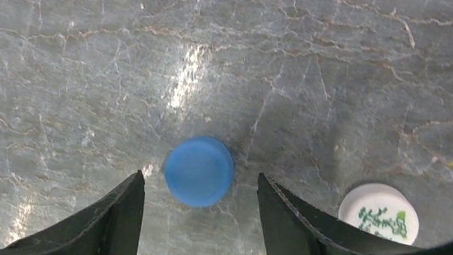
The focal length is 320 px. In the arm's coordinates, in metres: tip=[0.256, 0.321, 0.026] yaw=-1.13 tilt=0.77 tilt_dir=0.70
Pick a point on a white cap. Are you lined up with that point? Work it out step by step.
White cap: pixel (378, 215)
Where the gripper would land if lowered vertically: (202, 180)
Error right in the image ≈ 0.077 m
Error up in the image ≈ -0.011 m
Image right, in the arm's axes = (cos(yaw), sin(yaw)) = (cos(-1.13), sin(-1.13)) = (0.427, -0.904)
Image up, in the arm's axes = (-sin(yaw), cos(yaw)) = (0.904, 0.427)
Move = error right · image right + error up · image up = 0.077 · (0.427, -0.904) + (-0.011) · (0.904, 0.427) = (0.023, -0.074) m
Goal = tip + move = (0.256, 0.321) + (0.023, -0.074) = (0.279, 0.247) m
Length of the move = √(0.023² + (-0.074)²) = 0.077 m
Lined up (within 0.02 m)? 0.077 ≥ 0.02, so no
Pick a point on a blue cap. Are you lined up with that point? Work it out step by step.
Blue cap: pixel (199, 170)
Where the gripper would land if lowered vertically: (202, 180)
Error right in the image ≈ -0.001 m
Error up in the image ≈ 0.005 m
Image right, in the arm's axes = (cos(yaw), sin(yaw)) = (cos(-1.13), sin(-1.13)) = (0.427, -0.904)
Image up, in the arm's axes = (-sin(yaw), cos(yaw)) = (0.904, 0.427)
Move = error right · image right + error up · image up = -0.001 · (0.427, -0.904) + 0.005 · (0.904, 0.427) = (0.004, 0.003) m
Goal = tip + move = (0.256, 0.321) + (0.004, 0.003) = (0.260, 0.324) m
Length of the move = √(0.004² + 0.003²) = 0.005 m
Lined up (within 0.02 m)? 0.005 < 0.02, so yes
